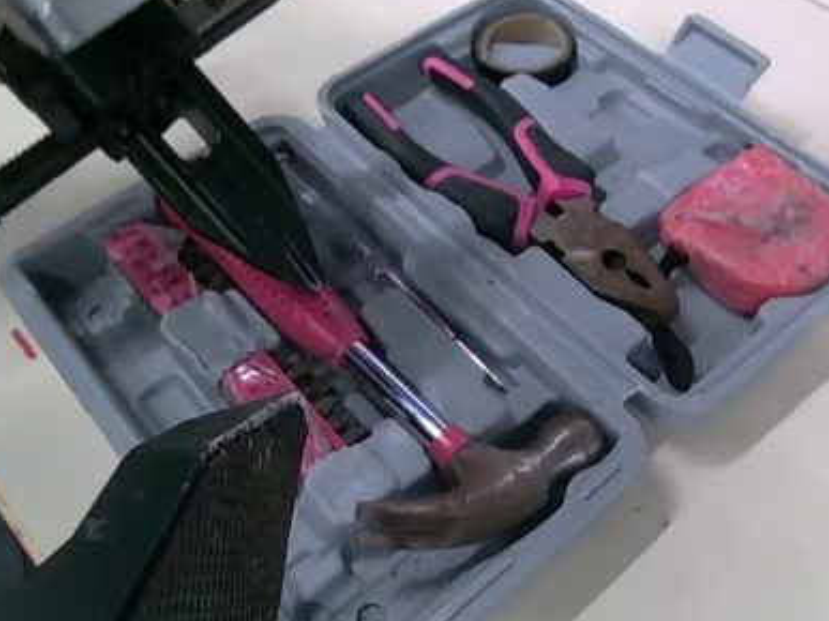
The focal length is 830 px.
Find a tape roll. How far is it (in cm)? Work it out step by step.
Position in the image: (532, 43)
Edges: (472, 48), (577, 48)
Size in pixels = 577 - 472 = 105 px
Physical size ≈ 4.5 cm
Distance = focal length · physical size / size in pixels = 830 · 4.5 / 105 = 35.6 cm
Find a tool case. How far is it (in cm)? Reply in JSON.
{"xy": [371, 615], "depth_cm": 22.2}
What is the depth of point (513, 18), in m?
0.361
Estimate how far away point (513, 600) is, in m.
0.228
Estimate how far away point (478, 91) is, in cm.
33.2
